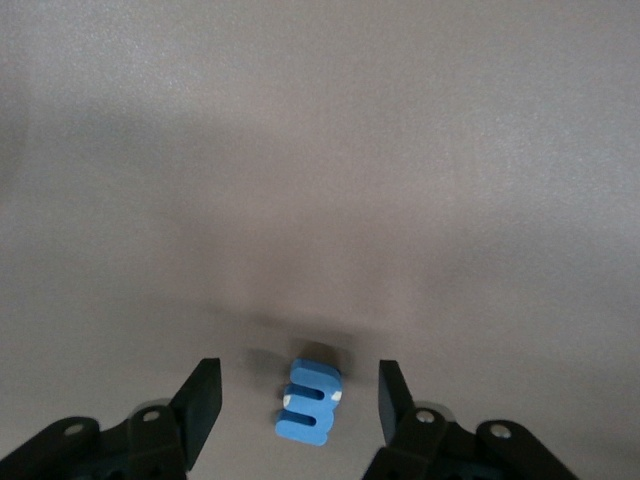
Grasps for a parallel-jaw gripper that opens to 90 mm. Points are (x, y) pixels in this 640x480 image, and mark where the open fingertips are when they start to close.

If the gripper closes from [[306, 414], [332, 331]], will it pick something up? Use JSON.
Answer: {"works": false, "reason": "finger_hits_object"}

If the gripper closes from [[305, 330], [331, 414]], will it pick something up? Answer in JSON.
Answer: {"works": false, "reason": "finger_hits_object"}

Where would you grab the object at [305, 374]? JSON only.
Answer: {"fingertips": [[252, 434], [369, 366]]}

